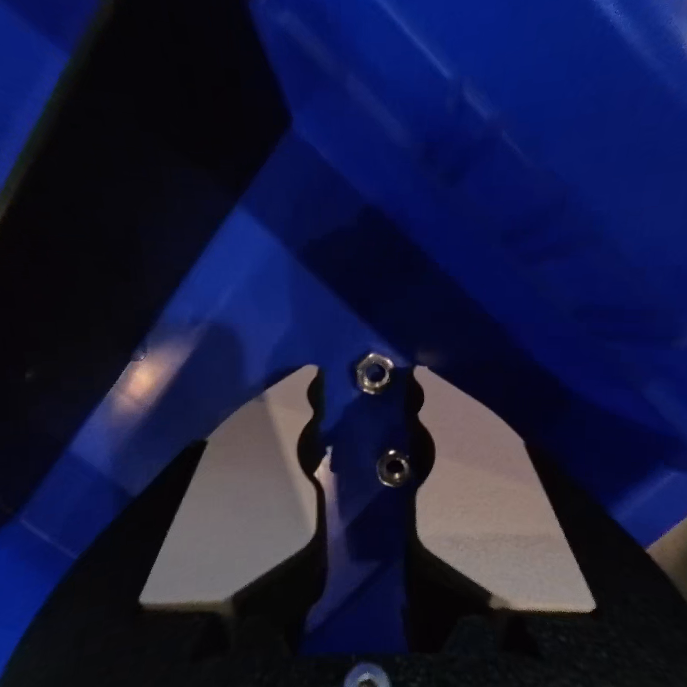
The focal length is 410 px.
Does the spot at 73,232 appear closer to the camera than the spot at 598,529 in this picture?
No
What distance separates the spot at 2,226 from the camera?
Approx. 7.4 centimetres
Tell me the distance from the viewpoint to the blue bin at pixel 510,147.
Approx. 6.8 centimetres
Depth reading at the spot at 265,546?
Approx. 6.7 centimetres
